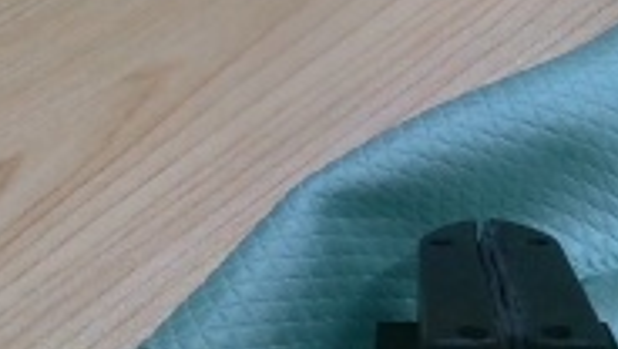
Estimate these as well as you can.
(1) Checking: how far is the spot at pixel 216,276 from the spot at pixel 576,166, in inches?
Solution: 1.9 in
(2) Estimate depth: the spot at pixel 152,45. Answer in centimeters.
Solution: 17.4 cm
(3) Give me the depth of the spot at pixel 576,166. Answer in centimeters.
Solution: 9.4 cm
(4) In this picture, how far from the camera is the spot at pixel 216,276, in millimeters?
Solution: 85 mm
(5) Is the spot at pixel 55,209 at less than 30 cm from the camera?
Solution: Yes
